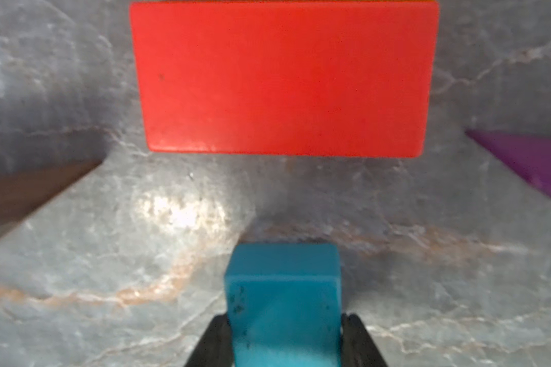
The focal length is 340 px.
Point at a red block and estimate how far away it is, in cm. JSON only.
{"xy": [277, 77], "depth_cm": 7.0}
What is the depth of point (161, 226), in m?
0.100
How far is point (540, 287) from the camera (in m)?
0.098
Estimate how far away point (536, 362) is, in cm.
10.6
